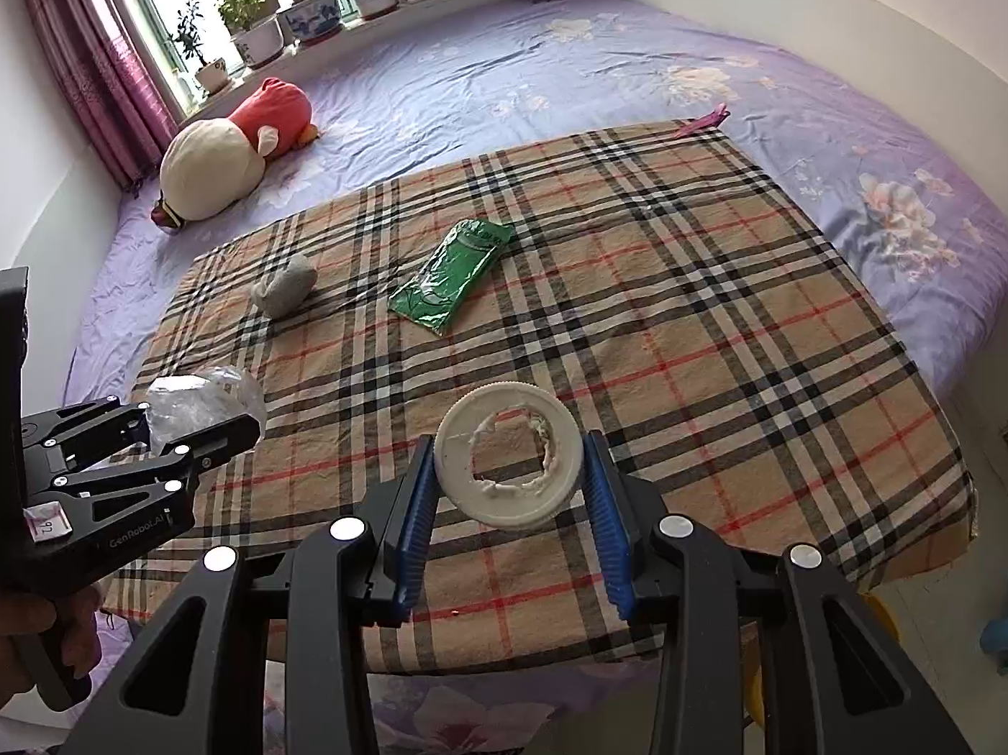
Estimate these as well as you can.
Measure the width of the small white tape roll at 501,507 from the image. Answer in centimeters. 4 cm.
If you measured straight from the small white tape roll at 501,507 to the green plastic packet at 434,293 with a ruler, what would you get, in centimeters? 18 cm.
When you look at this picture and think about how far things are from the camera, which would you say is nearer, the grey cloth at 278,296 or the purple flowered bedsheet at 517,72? The grey cloth.
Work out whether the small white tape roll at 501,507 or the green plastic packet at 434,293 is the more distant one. The green plastic packet.
